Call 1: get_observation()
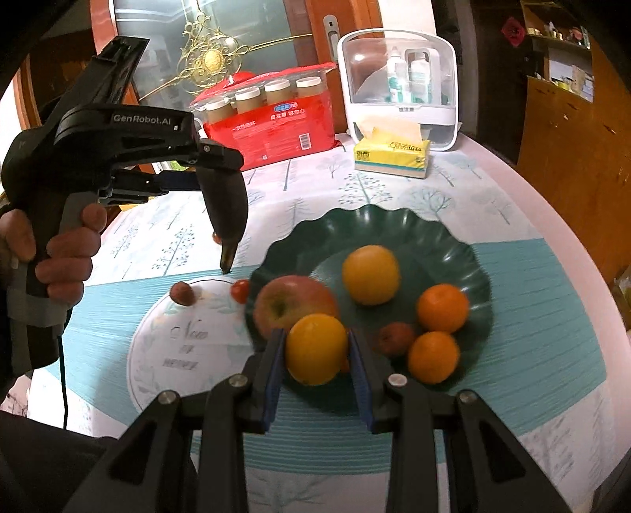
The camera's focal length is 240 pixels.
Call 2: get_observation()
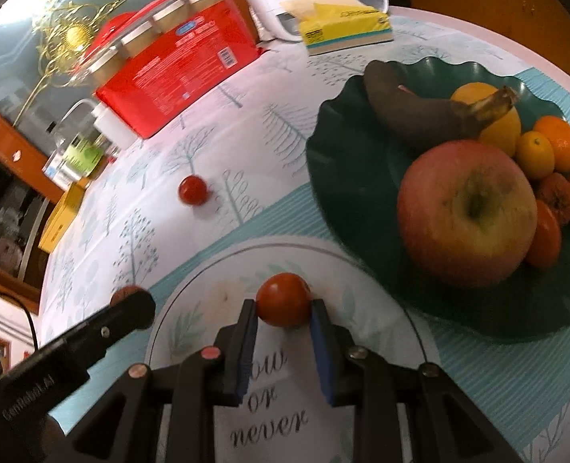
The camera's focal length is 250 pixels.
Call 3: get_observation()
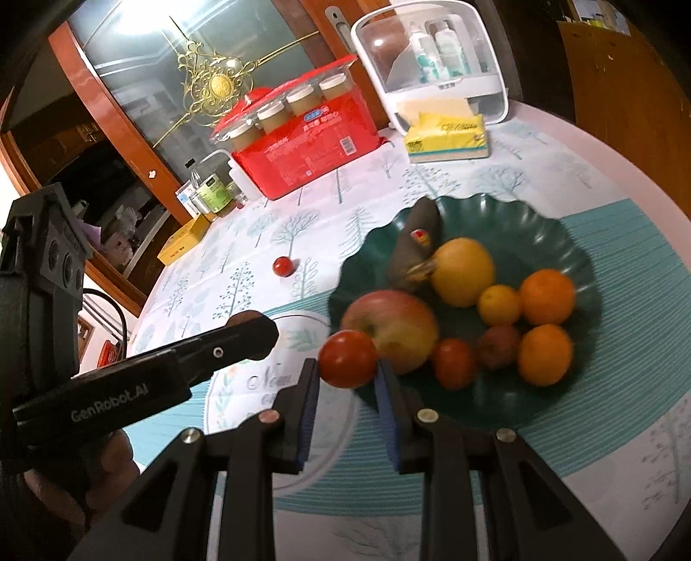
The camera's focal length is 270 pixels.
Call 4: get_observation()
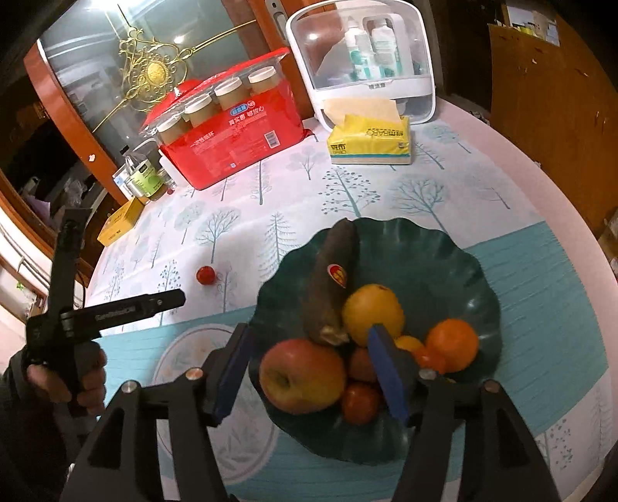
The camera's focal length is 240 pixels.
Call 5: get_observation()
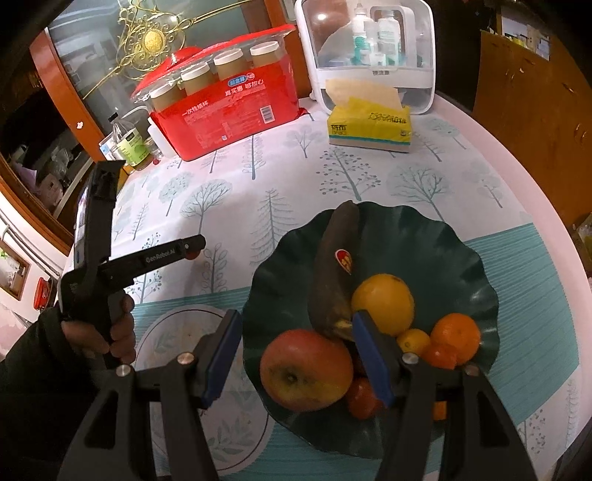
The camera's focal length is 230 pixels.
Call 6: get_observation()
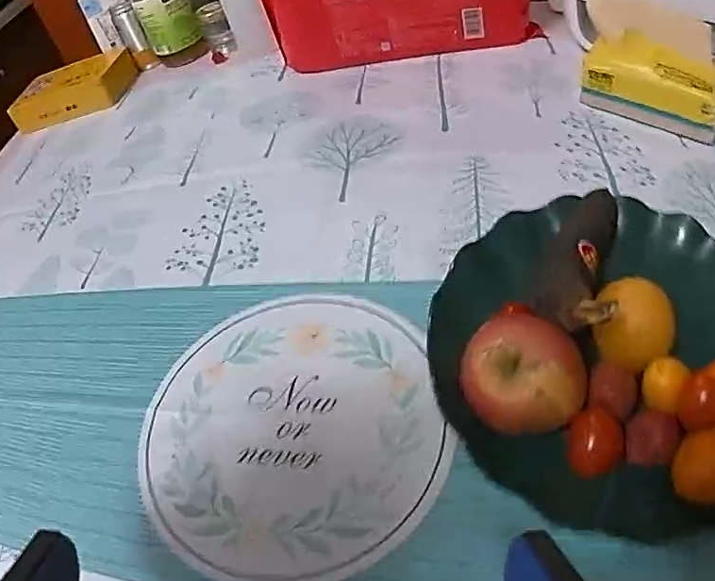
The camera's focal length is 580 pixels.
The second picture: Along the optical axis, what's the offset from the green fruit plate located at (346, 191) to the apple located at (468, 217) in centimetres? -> Close to -6.9 cm.
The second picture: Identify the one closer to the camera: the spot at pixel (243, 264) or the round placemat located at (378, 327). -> The round placemat located at (378, 327) is nearer.
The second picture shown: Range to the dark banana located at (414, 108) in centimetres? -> It's roughly 10.9 cm from the lens.
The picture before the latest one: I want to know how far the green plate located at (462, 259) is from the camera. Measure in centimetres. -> Roughly 18.2 cm from the viewpoint.
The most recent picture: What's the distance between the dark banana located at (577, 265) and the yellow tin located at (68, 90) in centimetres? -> Around 69.0 cm, point to point.
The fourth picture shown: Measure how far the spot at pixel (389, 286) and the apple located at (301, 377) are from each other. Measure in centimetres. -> It comes to 12.9 cm.
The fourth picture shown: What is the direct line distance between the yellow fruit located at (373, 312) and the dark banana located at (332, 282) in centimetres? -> The distance is about 5.2 cm.
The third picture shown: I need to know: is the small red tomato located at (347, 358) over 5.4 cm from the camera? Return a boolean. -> true
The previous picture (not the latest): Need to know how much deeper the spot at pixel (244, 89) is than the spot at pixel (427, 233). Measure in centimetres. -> The spot at pixel (244, 89) is farther by 11.9 cm.
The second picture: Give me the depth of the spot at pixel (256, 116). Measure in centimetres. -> It's 25.8 cm away.
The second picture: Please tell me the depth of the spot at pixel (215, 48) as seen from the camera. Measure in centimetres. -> I'd estimate 32.6 cm.
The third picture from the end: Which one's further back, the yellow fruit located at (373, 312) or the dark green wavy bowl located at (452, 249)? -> Farther: the dark green wavy bowl
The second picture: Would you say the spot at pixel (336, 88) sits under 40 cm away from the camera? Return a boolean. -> true
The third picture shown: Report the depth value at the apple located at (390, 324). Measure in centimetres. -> It's roughly 16.4 cm from the lens.
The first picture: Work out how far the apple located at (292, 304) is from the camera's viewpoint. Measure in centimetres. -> Approximately 17.6 cm.
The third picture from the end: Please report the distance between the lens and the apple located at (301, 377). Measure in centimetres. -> I'd say 15.3 cm.
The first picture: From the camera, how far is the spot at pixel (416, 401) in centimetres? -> Close to 6.3 cm.
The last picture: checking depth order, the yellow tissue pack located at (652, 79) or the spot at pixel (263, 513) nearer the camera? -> The spot at pixel (263, 513) is in front.
